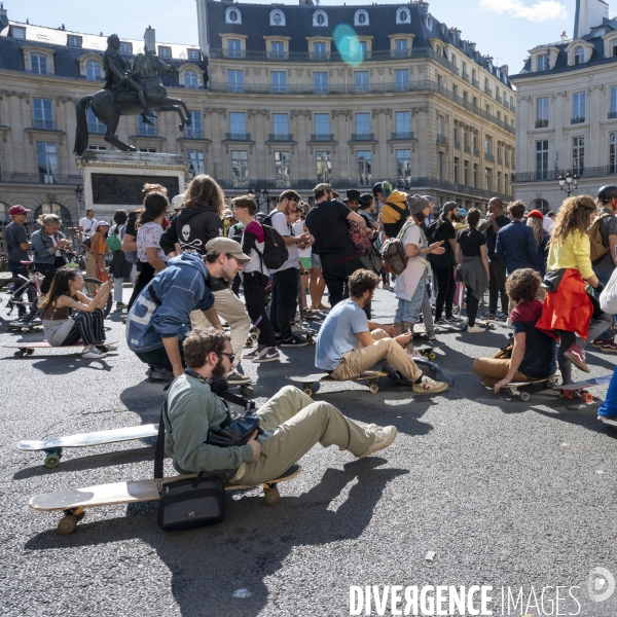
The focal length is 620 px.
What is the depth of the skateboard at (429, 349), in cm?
775.8
